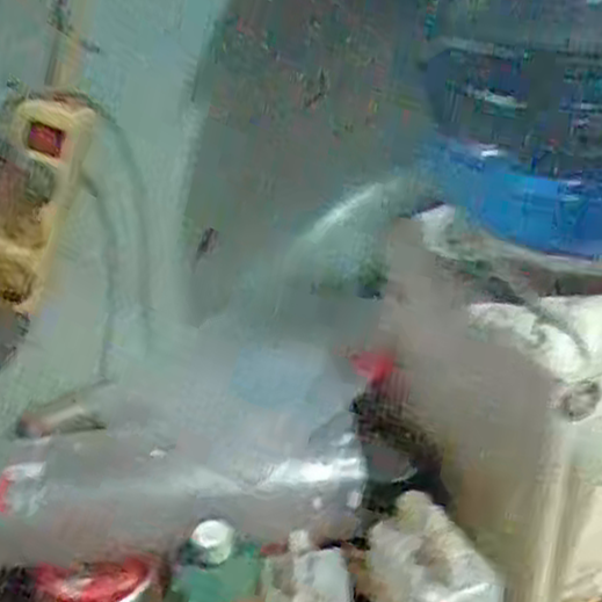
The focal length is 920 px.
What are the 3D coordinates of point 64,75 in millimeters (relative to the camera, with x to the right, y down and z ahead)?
(-194, -185, 750)

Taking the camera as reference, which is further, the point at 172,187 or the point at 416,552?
the point at 172,187

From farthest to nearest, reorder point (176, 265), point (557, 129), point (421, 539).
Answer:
point (176, 265), point (421, 539), point (557, 129)

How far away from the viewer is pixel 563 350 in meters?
0.660

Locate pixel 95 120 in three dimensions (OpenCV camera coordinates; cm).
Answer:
(-16.9, -14.9, 75.4)

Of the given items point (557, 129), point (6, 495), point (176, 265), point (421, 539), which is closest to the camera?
point (557, 129)

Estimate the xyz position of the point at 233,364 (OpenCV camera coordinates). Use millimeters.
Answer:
(-63, 59, 855)

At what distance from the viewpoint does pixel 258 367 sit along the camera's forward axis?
0.843 m

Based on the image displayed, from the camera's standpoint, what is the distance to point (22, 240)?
0.769 m

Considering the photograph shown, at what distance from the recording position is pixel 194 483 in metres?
0.743

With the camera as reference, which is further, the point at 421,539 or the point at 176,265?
the point at 176,265

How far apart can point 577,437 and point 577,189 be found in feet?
0.660

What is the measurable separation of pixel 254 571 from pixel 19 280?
12.88 inches

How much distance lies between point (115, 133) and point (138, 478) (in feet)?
0.931

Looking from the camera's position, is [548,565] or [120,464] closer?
[120,464]

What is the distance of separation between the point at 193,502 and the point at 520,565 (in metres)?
0.298

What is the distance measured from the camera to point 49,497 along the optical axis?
0.744m

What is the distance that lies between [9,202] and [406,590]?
1.428 ft

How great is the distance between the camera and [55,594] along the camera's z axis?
724mm

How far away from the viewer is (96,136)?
2.493ft

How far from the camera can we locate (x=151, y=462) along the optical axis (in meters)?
0.737

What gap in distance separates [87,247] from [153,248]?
0.058 meters

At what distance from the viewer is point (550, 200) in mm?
652
